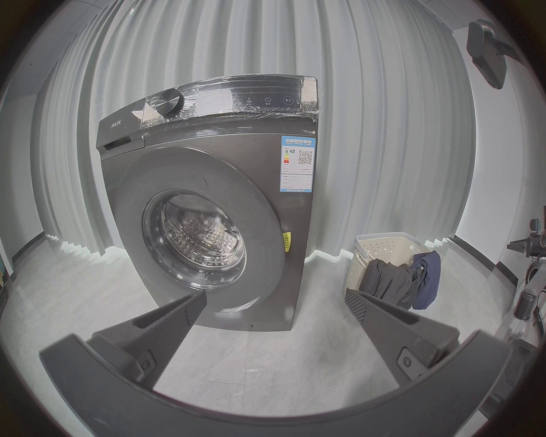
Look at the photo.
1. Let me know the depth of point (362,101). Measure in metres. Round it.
0.60 metres
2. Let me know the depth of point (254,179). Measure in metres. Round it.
0.29 metres
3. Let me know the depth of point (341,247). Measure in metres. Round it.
0.98 metres
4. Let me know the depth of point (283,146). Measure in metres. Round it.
0.26 metres
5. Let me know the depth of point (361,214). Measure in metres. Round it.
0.91 metres
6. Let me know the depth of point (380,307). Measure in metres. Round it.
0.06 metres
